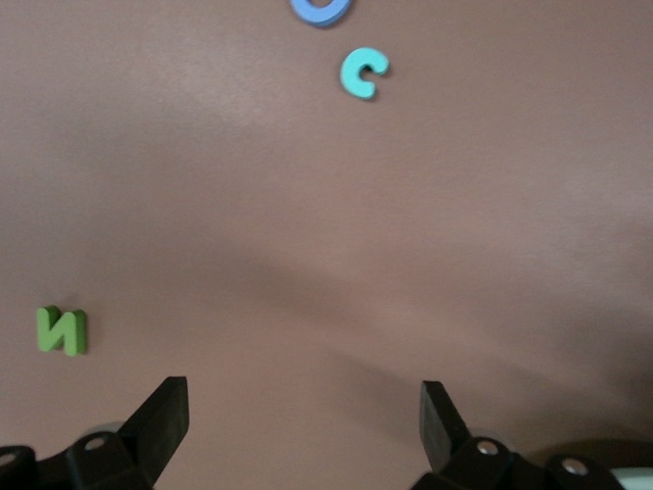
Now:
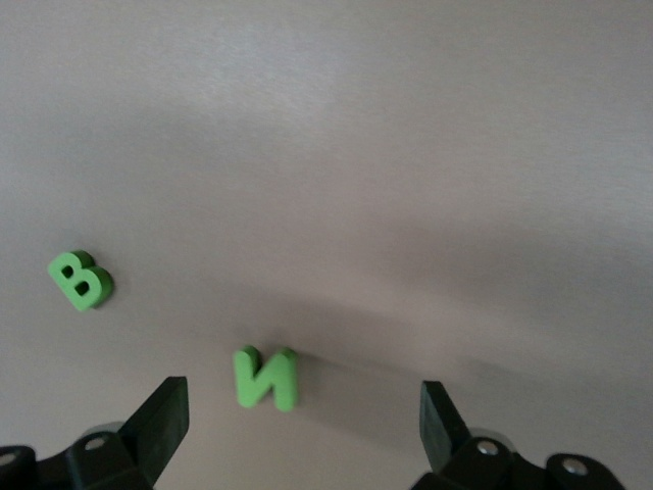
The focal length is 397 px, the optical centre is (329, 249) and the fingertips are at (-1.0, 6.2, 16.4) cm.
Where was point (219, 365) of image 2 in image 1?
[29, 319]
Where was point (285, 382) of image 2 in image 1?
[71, 333]
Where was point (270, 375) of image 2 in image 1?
[61, 327]
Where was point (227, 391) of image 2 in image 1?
[33, 340]
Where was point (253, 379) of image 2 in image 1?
[49, 330]
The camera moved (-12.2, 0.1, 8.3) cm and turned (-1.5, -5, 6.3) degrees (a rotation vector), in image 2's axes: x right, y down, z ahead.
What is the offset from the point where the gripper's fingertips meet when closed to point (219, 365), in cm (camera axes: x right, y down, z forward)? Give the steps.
Same point in image 1: (29, 319)
Lens distortion: small
Without the rotation = (29, 319) rotated by (1.5, 5, -6.3) degrees = (90, 333)
Parallax in x = 90 - 219 = -129 px
Pixels from centre = 90 - 329 = -239 px
Depth = (focal length * move right - pixels from centre * move ahead) / parallax = (397 * (-12.2) - (-239) * 8.3) / (-129) = (-4843.4 - (-1983.7)) / (-129) = -2859.7 / (-129) = 22.2 cm
Right of the camera = (x - centre x) * depth / focal length = (219 - 329) * 22.2 / 397 = -6.2 cm
Down from the camera = (y - centre y) * depth / focal length = (365 - 249) * 22.2 / 397 = 6.5 cm
Offset = (right, down, depth) - fingertips = (-6.2, 6.5, 22.2) - (-1.0, 6.2, 16.4) = (-5.2, 0.3, 5.8) cm
Between the fingers? no
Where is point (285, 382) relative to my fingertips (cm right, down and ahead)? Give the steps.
Same point in image 1: (71, 333)
Lens distortion: small
Without the rotation = (71, 333) rotated by (1.5, 5, -6.3) degrees = (128, 343)
Parallax in x = 128 - 285 = -157 px
Pixels from centre = 128 - 329 = -201 px
Depth = (focal length * move right - pixels from centre * move ahead) / parallax = (397 * (-12.2) - (-201) * 8.3) / (-157) = (-4843.4 - (-1668.3)) / (-157) = -3175.1 / (-157) = 20.2 cm
Right of the camera = (x - centre x) * depth / focal length = (285 - 329) * 20.2 / 397 = -2.2 cm
Down from the camera = (y - centre y) * depth / focal length = (382 - 249) * 20.2 / 397 = 6.8 cm
Offset = (right, down, depth) - fingertips = (-2.2, 6.8, 20.2) - (-1.0, 6.2, 16.4) = (-1.2, 0.6, 3.8) cm
Between the fingers? no
